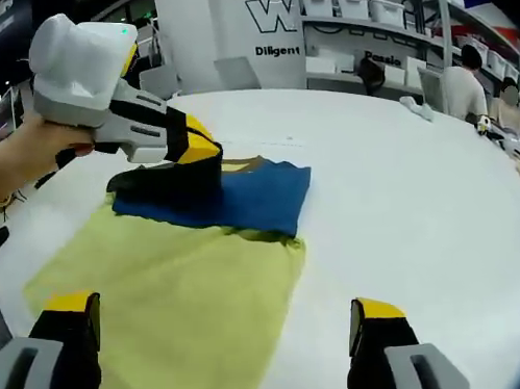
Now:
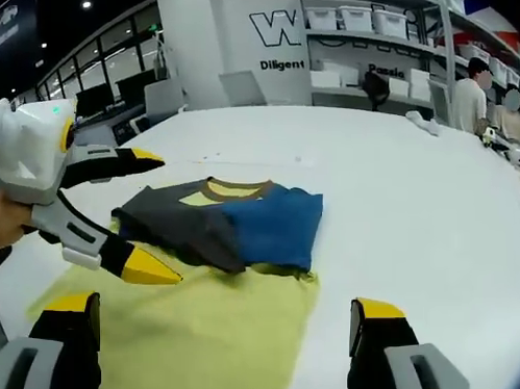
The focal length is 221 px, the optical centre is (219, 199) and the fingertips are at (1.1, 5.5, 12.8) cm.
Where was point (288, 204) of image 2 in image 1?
[276, 177]
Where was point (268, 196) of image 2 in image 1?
[257, 170]
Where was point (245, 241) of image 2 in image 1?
[234, 210]
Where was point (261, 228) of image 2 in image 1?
[249, 198]
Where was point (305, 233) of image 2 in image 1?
[292, 203]
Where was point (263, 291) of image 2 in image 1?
[250, 256]
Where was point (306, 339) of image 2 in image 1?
[292, 302]
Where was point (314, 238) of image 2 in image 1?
[300, 208]
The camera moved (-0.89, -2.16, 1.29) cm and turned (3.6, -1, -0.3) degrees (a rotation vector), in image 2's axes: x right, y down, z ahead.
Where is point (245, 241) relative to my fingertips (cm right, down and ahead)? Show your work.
Same point in image 1: (234, 210)
Lens distortion: too large to triangulate
Estimated depth ≈ 27.6 cm
Right of the camera ≈ 3.3 cm
Down from the camera ≈ 5.4 cm
Offset = (right, down, depth) - fingertips = (3.3, 5.4, 27.6) - (1.1, 5.5, 12.8) = (2.2, -0.1, 14.8) cm
Between the fingers? no
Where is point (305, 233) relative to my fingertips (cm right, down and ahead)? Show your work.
Same point in image 1: (292, 203)
Lens distortion: too large to triangulate
Estimated depth ≈ 25.7 cm
Right of the camera ≈ 10.7 cm
Down from the camera ≈ 4.3 cm
Offset = (right, down, depth) - fingertips = (10.7, 4.3, 25.7) - (1.1, 5.5, 12.8) = (9.6, -1.2, 12.9) cm
Between the fingers? no
